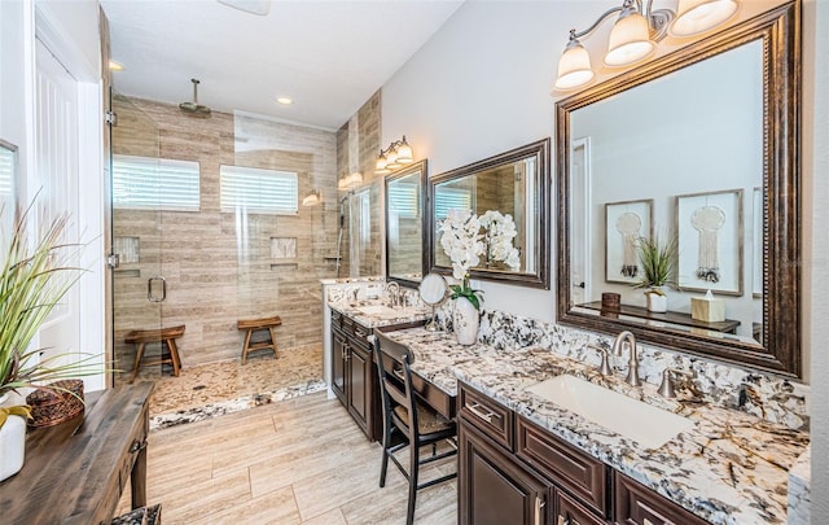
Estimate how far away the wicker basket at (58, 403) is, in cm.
118.6
